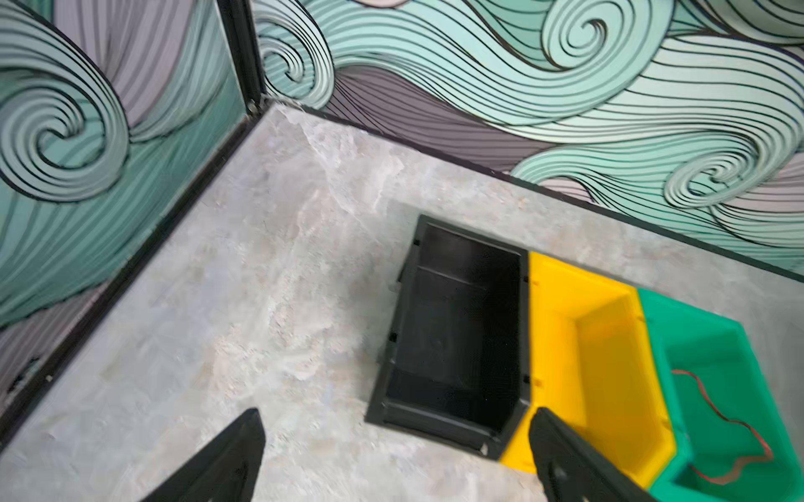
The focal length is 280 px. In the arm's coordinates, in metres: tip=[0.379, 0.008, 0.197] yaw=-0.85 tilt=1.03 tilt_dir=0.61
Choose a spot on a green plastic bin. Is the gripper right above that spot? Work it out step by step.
Green plastic bin: pixel (699, 342)
Going straight down, the gripper lands at: (355, 437)
Gap right in the image ≈ 0.377 m
Gap up in the image ≈ 0.083 m
Image right, in the arm's axes = (cos(yaw), sin(yaw)) = (cos(-0.85), sin(-0.85)) = (0.660, -0.751)
Image up, in the arm's axes = (-sin(yaw), cos(yaw)) = (0.751, 0.660)
Move = gap right * image right + gap up * image up = 0.377 * (0.660, -0.751) + 0.083 * (0.751, 0.660) = (0.311, -0.228) m
New position = tip + move = (0.379, 0.008) + (0.311, -0.228) = (0.690, -0.220) m
Length of the move = sqrt(0.311^2 + (-0.228)^2) = 0.386 m
Lined up (within 0.02 m)? 0.386 >= 0.02, so no
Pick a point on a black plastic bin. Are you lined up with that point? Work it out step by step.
Black plastic bin: pixel (450, 394)
Going straight down, the gripper lands at: (355, 437)
Gap right in the image ≈ 0.094 m
Gap up in the image ≈ 0.034 m
Image right, in the arm's axes = (cos(yaw), sin(yaw)) = (cos(-0.85), sin(-0.85)) = (0.660, -0.751)
Image up, in the arm's axes = (-sin(yaw), cos(yaw)) = (0.751, 0.660)
Move = gap right * image right + gap up * image up = 0.094 * (0.660, -0.751) + 0.034 * (0.751, 0.660) = (0.088, -0.048) m
New position = tip + move = (0.379, 0.008) + (0.088, -0.048) = (0.467, -0.040) m
Length of the move = sqrt(0.088^2 + (-0.048)^2) = 0.100 m
Lined up (within 0.02 m)? 0.100 >= 0.02, so no
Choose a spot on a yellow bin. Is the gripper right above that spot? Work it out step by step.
Yellow bin: pixel (593, 370)
Going straight down, the gripper lands at: (355, 437)
Gap right in the image ≈ 0.251 m
Gap up in the image ≈ 0.056 m
Image right, in the arm's axes = (cos(yaw), sin(yaw)) = (cos(-0.85), sin(-0.85)) = (0.660, -0.751)
Image up, in the arm's axes = (-sin(yaw), cos(yaw)) = (0.751, 0.660)
Move = gap right * image right + gap up * image up = 0.251 * (0.660, -0.751) + 0.056 * (0.751, 0.660) = (0.208, -0.152) m
New position = tip + move = (0.379, 0.008) + (0.208, -0.152) = (0.587, -0.144) m
Length of the move = sqrt(0.208^2 + (-0.152)^2) = 0.258 m
Lined up (within 0.02 m)? 0.258 >= 0.02, so no
